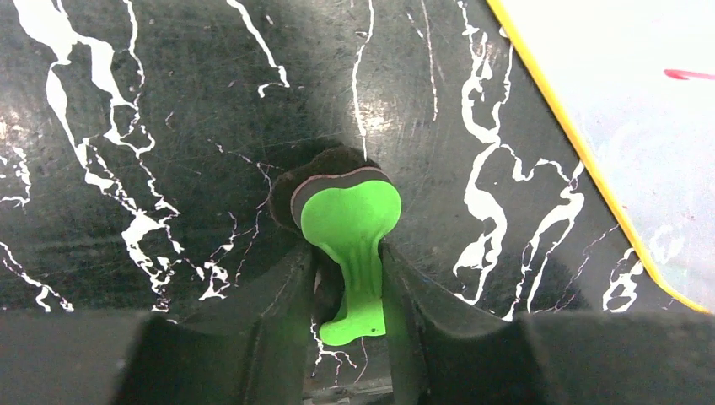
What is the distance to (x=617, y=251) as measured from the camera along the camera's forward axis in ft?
0.643

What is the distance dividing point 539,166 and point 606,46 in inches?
1.99

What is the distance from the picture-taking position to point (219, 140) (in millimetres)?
123

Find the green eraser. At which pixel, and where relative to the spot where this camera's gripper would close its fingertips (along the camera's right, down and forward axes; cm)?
(350, 215), offset (0.2, -1.4, -2.5)

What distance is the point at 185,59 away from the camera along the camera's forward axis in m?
0.109

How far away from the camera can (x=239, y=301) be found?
85 millimetres

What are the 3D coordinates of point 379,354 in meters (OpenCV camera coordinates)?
(0.015, 0.078, 0.191)

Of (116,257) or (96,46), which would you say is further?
(116,257)

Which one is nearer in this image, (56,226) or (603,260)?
(56,226)

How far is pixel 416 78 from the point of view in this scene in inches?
5.02

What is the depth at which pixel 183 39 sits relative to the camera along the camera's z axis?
0.107m

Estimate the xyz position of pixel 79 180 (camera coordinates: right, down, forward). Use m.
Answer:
(-0.089, -0.009, 0.118)

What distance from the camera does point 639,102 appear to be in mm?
153

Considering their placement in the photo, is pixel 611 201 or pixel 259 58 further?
pixel 611 201

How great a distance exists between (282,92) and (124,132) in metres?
0.052

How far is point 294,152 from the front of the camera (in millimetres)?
130

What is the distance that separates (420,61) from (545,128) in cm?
6.4

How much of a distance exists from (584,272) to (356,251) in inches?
5.68
